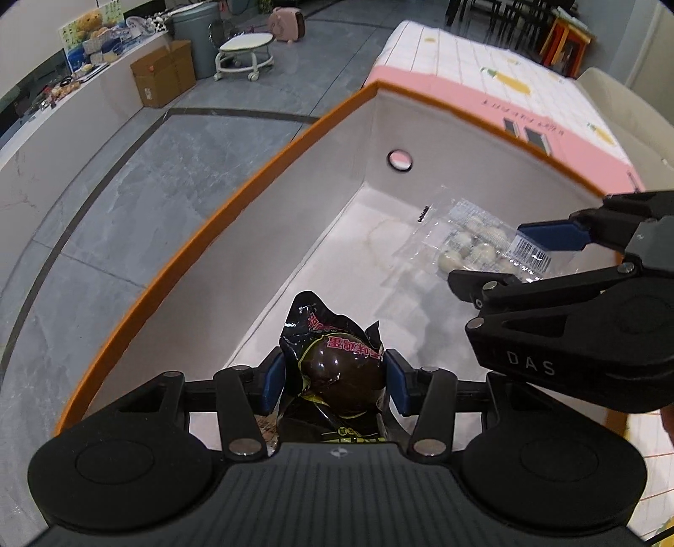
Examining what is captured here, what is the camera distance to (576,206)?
18.2 cm

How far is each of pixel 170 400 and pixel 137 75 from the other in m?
1.534

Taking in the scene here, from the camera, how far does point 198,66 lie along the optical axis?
113.3 cm

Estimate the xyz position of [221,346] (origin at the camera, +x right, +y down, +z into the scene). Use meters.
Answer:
(-0.074, 0.041, 0.184)

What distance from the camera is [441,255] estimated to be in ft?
0.581

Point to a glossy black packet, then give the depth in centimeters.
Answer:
(337, 370), 13.0 centimeters

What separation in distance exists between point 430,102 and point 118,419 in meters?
0.245

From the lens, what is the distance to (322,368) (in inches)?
5.17

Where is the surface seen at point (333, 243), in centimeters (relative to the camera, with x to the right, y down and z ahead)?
(-0.5, -3.2, 26.2)

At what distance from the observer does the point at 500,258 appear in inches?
6.60

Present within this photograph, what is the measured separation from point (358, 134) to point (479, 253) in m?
0.125

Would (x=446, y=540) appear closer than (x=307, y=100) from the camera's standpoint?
Yes

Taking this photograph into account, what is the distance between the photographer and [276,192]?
15.9 centimetres

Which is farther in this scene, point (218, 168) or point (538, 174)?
point (218, 168)

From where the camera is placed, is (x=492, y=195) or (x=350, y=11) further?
(x=350, y=11)

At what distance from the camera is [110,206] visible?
2.610ft

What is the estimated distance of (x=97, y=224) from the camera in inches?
29.92

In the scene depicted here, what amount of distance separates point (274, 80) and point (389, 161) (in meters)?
1.273
